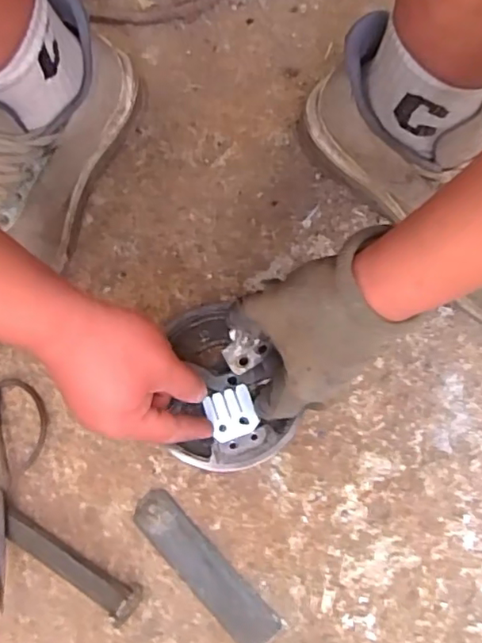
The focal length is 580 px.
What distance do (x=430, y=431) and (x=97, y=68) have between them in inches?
17.15

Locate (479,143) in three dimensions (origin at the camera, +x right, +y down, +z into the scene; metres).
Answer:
(0.180, -0.134, 0.435)

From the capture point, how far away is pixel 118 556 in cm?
48.3

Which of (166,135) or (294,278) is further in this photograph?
(166,135)

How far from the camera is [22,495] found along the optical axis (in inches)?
19.64

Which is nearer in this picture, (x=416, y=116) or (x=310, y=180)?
(x=416, y=116)

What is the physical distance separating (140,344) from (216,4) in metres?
0.449

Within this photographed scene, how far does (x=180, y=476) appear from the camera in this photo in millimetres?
502

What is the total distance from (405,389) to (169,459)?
0.727ft

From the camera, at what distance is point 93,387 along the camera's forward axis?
15.10 inches

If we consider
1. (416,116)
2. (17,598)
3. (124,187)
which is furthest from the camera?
(124,187)

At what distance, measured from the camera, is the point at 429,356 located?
1.729 feet

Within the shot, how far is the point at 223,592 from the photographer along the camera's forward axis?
18.53 inches

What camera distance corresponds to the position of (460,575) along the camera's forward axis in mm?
476

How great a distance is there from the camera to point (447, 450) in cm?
50.3

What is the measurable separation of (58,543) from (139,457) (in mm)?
95

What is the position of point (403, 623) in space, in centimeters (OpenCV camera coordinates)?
(13.3, 24.8, 46.5)

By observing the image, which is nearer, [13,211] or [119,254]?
[13,211]

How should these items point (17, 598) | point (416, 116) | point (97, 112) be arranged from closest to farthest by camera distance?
point (416, 116)
point (17, 598)
point (97, 112)

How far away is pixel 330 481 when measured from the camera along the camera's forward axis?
1.631 feet

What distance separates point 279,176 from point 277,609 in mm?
401

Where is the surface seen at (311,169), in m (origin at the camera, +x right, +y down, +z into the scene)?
(0.072, -0.154, 0.585)

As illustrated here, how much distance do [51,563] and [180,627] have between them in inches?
4.63
